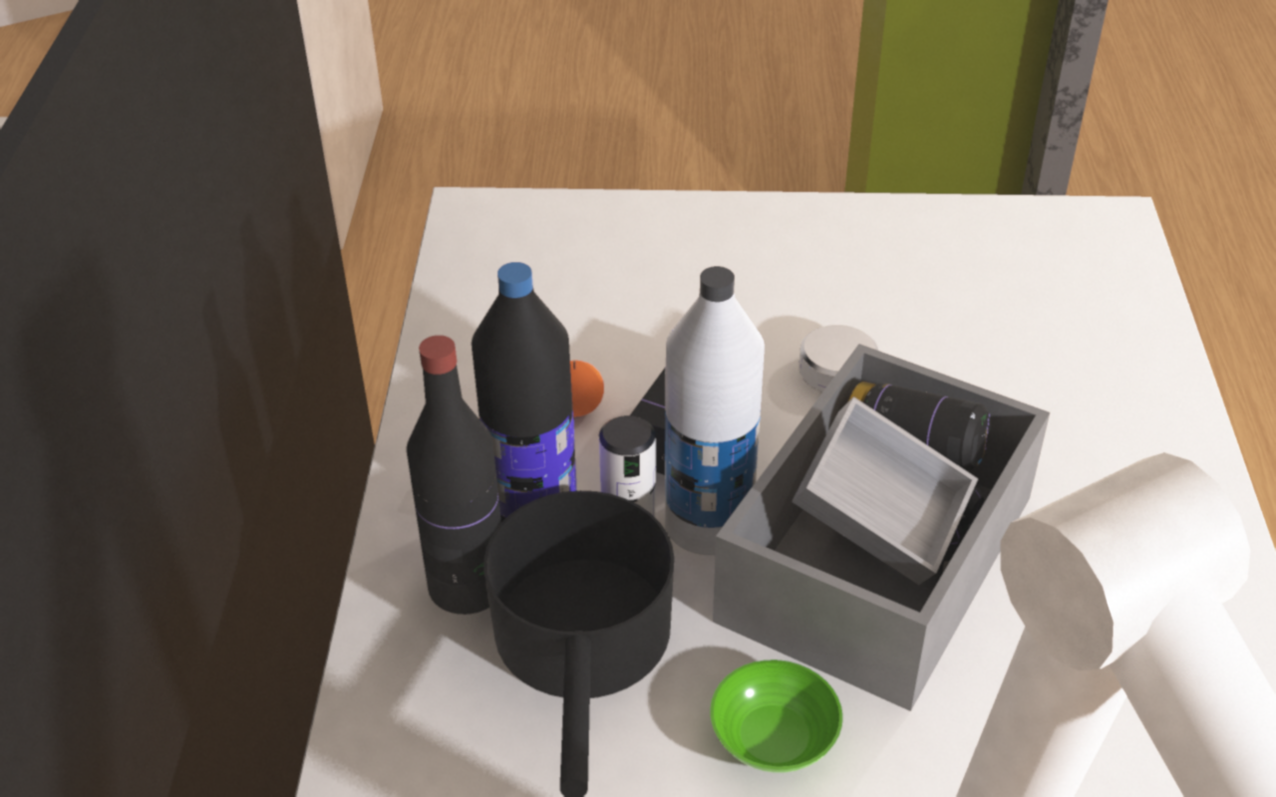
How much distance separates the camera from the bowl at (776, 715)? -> Around 1.37m.
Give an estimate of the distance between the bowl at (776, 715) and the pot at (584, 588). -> Around 0.23m.
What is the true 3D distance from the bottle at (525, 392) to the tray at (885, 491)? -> Approximately 0.34m.
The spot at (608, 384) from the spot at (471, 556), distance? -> It's about 0.35m.
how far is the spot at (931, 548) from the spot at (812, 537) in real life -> I'd say 0.15m.
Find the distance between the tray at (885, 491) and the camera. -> I'd estimate 1.42m.
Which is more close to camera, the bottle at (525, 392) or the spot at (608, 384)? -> The bottle at (525, 392) is closer.
